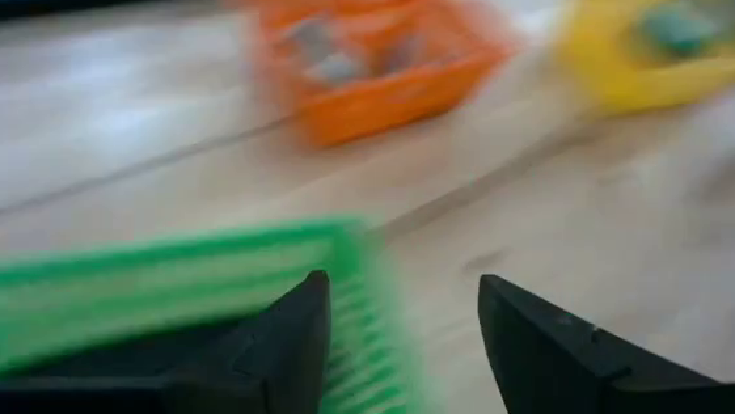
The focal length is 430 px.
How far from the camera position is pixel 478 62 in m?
0.266

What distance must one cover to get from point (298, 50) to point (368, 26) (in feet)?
0.240

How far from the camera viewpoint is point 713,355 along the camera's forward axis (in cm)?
23.7

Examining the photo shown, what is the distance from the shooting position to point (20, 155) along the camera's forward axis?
0.692ft

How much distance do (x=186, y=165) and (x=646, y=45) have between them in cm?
39.8

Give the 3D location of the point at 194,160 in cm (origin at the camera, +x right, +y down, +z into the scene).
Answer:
(-9.4, -2.5, 23.1)

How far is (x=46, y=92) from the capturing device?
0.769ft

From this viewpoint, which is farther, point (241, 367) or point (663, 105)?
point (663, 105)

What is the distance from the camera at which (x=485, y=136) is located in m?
0.294

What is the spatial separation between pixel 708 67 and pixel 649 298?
0.217 m

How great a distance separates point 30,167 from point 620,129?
0.397 metres

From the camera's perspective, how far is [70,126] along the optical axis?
0.226 metres

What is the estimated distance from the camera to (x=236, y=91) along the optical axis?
0.265m

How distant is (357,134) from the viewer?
0.863ft

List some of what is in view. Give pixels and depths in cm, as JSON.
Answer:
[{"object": "green basket", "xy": [142, 292], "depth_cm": 15.5}]

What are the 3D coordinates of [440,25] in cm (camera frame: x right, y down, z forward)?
(5.3, -13.1, 30.9)

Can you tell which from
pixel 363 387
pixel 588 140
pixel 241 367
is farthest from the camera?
pixel 588 140

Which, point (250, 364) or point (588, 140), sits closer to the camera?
point (250, 364)
